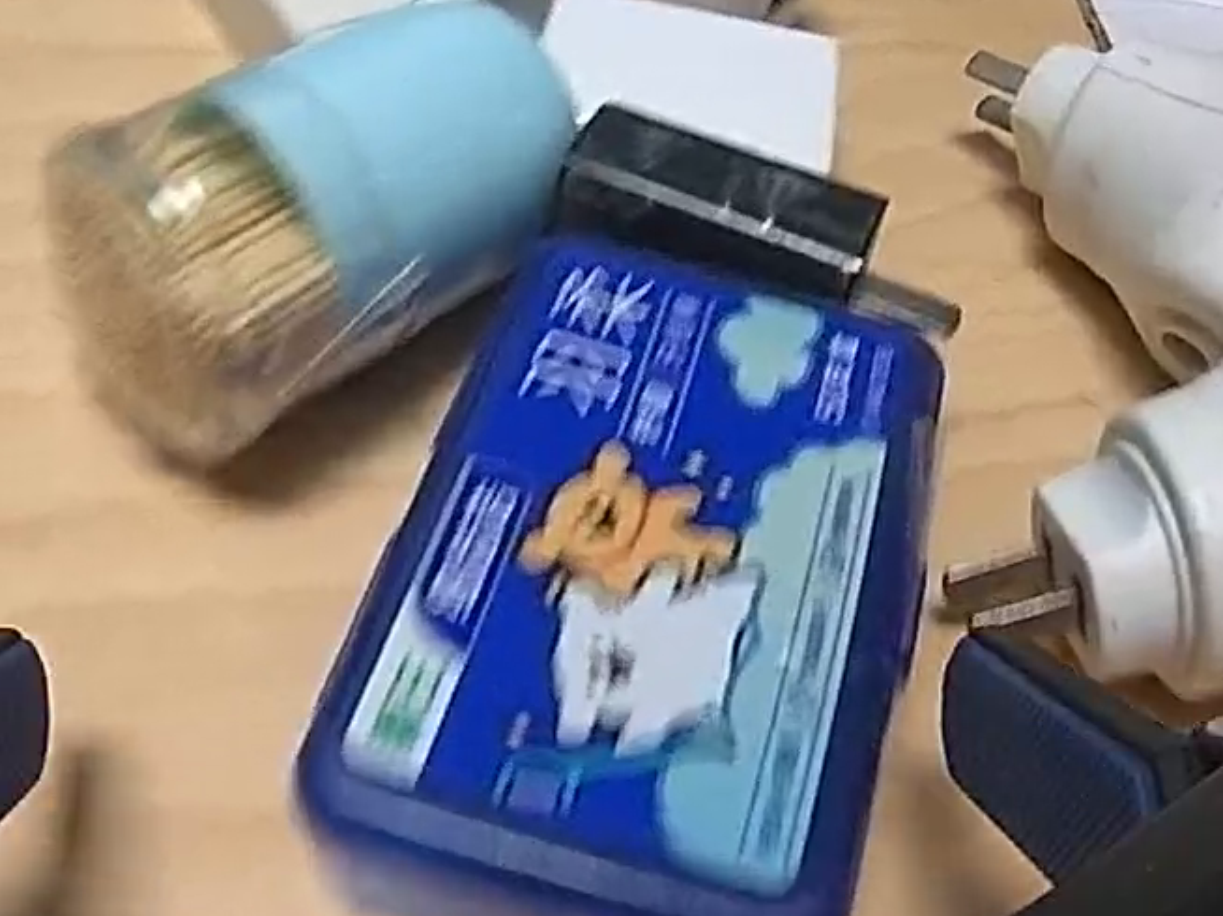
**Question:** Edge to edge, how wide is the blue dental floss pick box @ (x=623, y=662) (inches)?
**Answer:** 2.3

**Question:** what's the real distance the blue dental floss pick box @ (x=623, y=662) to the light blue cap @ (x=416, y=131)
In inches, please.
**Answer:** 3.3

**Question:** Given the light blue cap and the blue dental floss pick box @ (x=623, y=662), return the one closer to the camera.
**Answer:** blue dental floss pick box

